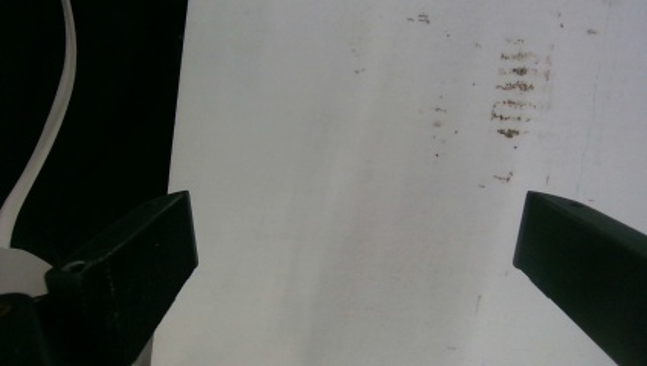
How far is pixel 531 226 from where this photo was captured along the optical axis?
88mm

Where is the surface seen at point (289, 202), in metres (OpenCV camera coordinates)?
(-0.024, 0.014, 0.236)

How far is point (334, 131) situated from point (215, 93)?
8.6cm

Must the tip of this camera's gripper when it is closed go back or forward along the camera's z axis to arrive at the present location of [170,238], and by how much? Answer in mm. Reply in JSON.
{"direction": "back", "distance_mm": 31}

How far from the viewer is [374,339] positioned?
0.248 m

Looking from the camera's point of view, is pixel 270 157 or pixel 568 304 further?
pixel 270 157

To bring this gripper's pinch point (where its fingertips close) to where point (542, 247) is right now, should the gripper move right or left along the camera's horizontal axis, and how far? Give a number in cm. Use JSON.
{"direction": "right", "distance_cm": 4.8}

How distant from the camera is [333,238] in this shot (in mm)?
240

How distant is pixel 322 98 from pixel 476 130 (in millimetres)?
114

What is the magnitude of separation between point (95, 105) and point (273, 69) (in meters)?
0.139

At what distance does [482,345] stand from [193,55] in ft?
0.987

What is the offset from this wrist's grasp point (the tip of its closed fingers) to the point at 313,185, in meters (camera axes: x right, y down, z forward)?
(-0.015, -0.005, 0.124)

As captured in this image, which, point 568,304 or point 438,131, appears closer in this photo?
point 568,304

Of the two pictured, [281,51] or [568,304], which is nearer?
[568,304]

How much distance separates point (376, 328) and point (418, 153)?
0.440ft

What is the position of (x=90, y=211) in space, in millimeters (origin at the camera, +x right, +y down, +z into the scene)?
(-183, 23, 260)

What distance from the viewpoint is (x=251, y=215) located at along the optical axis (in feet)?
0.773

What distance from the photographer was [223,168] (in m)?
0.232

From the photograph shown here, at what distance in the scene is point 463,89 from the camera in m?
0.238

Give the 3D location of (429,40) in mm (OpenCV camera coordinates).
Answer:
(75, -101, 234)

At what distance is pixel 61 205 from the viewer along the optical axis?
0.845 ft

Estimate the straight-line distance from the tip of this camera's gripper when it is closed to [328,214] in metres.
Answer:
0.128

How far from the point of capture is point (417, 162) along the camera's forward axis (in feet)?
0.787

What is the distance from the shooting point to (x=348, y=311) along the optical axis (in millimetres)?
245

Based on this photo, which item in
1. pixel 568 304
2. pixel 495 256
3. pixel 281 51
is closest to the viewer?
pixel 568 304

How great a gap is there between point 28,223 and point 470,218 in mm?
345

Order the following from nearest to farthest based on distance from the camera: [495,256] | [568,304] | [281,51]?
[568,304] < [281,51] < [495,256]
